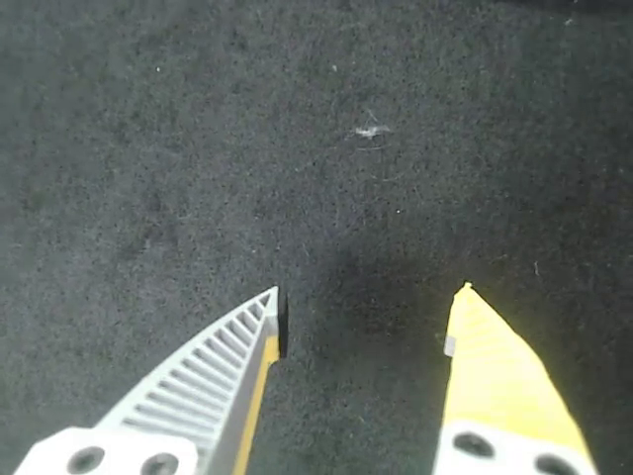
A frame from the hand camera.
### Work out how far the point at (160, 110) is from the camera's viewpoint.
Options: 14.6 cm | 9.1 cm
14.6 cm

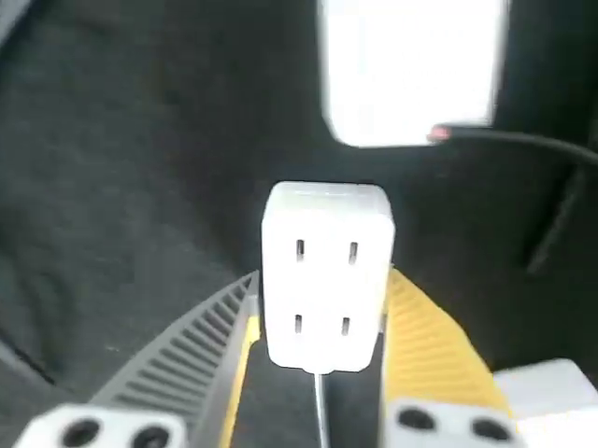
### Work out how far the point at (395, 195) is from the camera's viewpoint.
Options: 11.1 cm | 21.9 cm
11.1 cm

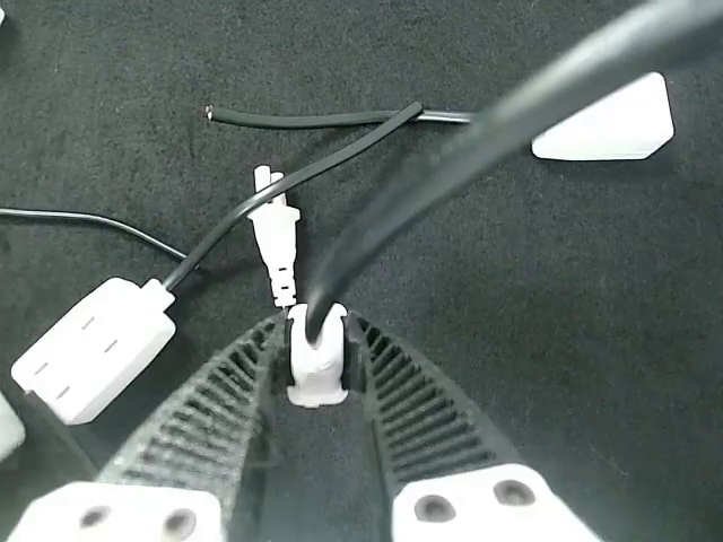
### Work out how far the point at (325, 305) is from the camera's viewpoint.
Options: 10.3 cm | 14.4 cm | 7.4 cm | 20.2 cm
10.3 cm

